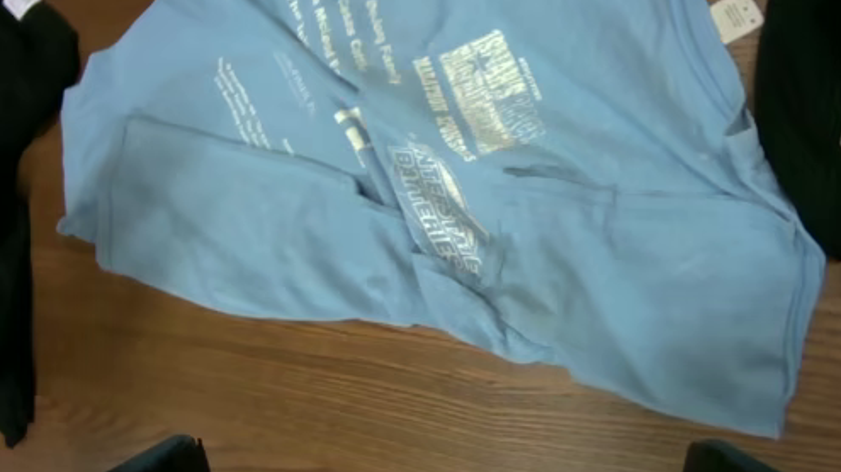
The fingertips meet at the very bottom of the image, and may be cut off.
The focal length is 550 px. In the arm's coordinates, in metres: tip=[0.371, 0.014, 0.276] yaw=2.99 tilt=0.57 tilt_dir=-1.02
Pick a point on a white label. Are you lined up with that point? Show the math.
White label: pixel (738, 14)
Spot straight below the gripper: (614, 318)
Error right in the image ≈ 0.071 m
Error up in the image ≈ 0.187 m
Image right, in the arm's axes = (cos(yaw), sin(yaw)) = (cos(2.99), sin(2.99)) = (-0.989, 0.151)
Image up, in the arm's axes = (-sin(yaw), cos(yaw)) = (-0.151, -0.989)
Move = error right * image right + error up * image up = 0.071 * (-0.989, 0.151) + 0.187 * (-0.151, -0.989) = (-0.098, -0.174) m
Target = tip + move = (0.371, 0.014) + (-0.098, -0.174) = (0.273, -0.160) m
Length of the move = sqrt((-0.098)^2 + (-0.174)^2) = 0.200 m
Lined up (within 0.02 m)? 0.200 >= 0.02, so no
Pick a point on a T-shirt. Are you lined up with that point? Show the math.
T-shirt: pixel (435, 145)
Spot straight below the gripper: (614, 318)
Error right in the image ≈ -0.129 m
Error up in the image ≈ 0.123 m
Image right, in the arm's axes = (cos(yaw), sin(yaw)) = (cos(2.99), sin(2.99)) = (-0.989, 0.151)
Image up, in the arm's axes = (-sin(yaw), cos(yaw)) = (-0.151, -0.989)
Move = error right * image right + error up * image up = -0.129 * (-0.989, 0.151) + 0.123 * (-0.151, -0.989) = (0.109, -0.141) m
Target = tip + move = (0.371, 0.014) + (0.109, -0.141) = (0.480, -0.127) m
Length of the move = sqrt(0.109^2 + (-0.141)^2) = 0.178 m
Lined up (within 0.02 m)? 0.178 >= 0.02, so no
